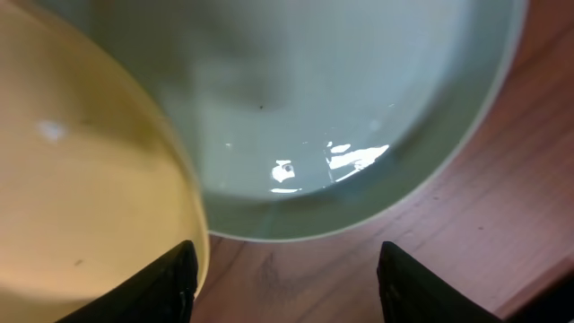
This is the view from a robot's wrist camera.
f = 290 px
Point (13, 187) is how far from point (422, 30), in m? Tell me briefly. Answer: In the real scene, point (422, 30) and point (13, 187) are separated by 0.21 meters, point to point.
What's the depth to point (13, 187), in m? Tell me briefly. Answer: Point (13, 187) lies at roughly 0.15 meters from the camera.
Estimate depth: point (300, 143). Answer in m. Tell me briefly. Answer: The depth of point (300, 143) is 0.15 meters.
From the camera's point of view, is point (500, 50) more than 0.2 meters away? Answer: Nope.
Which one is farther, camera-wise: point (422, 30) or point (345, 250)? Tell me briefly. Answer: As for point (422, 30) and point (345, 250), the farther away is point (345, 250).
